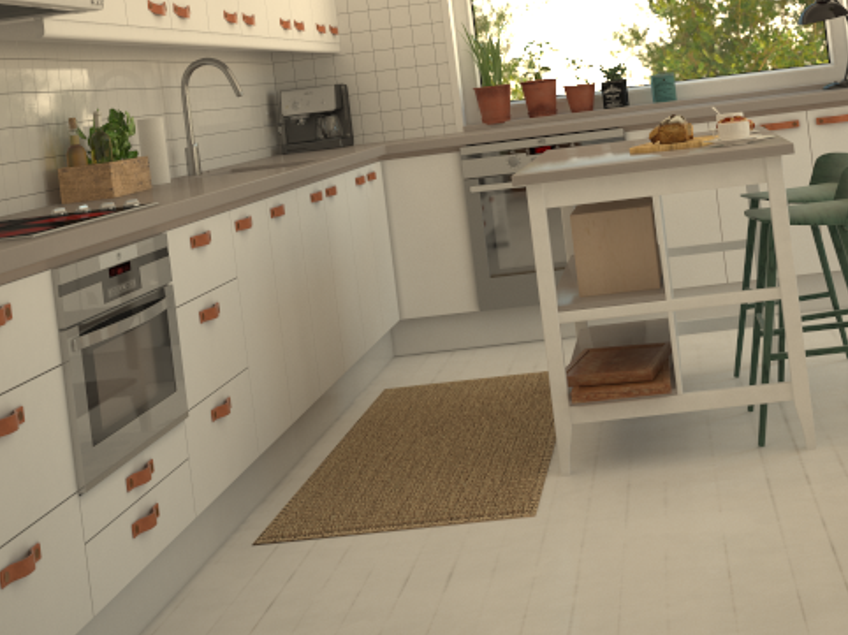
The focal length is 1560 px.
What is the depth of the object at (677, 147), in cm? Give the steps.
Endpoints: (628, 151), (716, 141)
True size: about 27.5 cm
Apparent size = sqrt((716 - 628)^2 + (151 - 141)^2) = 89 px
Distance from the camera = focal length * true size / apparent size = 1560 * 27.5 / 89 = 482.0 cm
